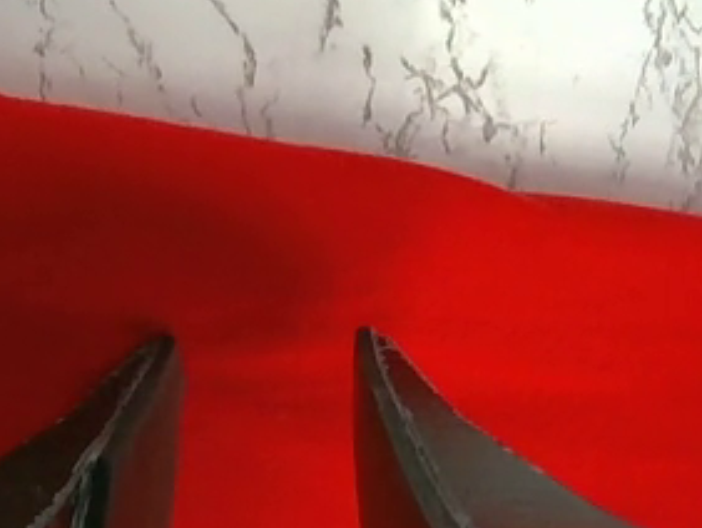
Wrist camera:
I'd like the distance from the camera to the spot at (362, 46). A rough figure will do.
6 in

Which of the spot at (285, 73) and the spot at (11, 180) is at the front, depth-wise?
the spot at (11, 180)

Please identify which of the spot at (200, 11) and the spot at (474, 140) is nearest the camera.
the spot at (200, 11)

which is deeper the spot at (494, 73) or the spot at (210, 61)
the spot at (494, 73)

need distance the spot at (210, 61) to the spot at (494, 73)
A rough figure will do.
2 in

